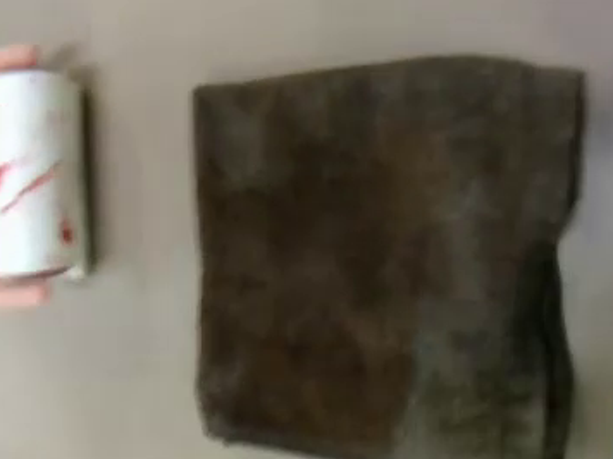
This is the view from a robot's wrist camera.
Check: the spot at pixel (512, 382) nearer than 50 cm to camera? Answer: Yes.
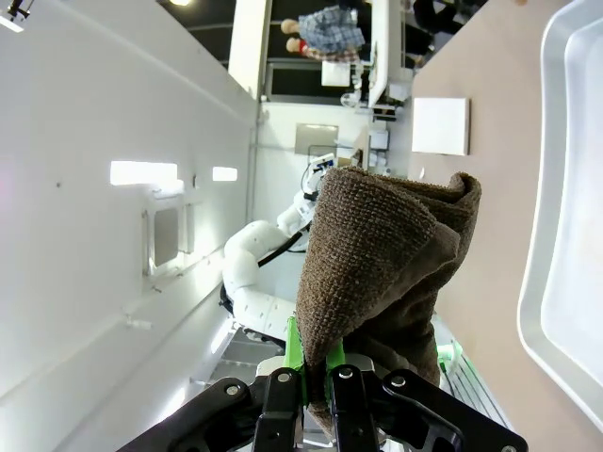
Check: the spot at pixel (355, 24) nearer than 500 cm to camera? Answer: Yes.
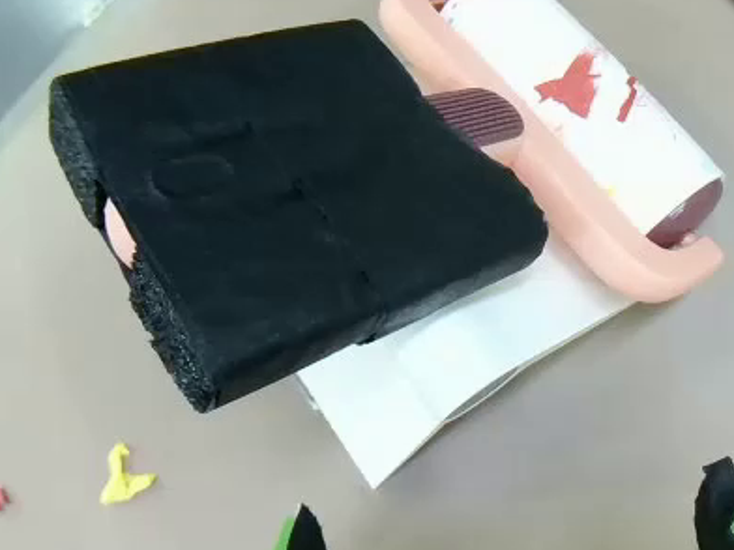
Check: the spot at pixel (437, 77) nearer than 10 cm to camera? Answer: No.
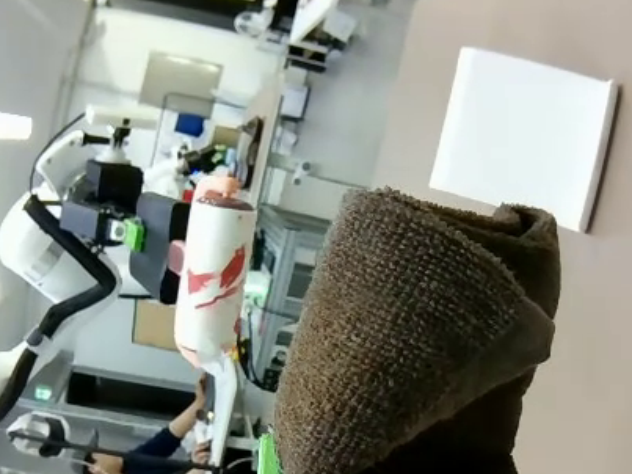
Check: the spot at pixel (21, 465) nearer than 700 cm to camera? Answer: Yes.
